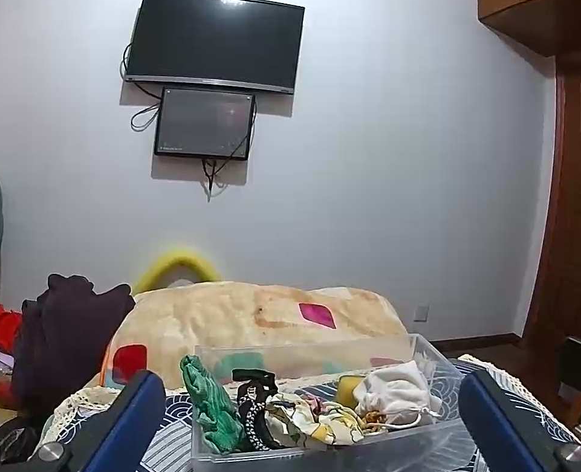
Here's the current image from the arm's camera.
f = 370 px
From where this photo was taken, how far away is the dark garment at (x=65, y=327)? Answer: 656 millimeters.
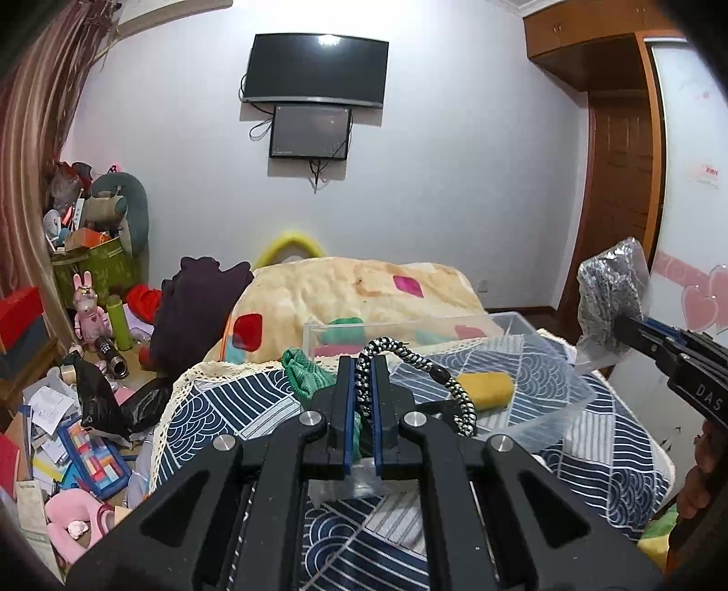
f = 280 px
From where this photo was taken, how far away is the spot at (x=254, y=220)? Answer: 1401 millimeters.
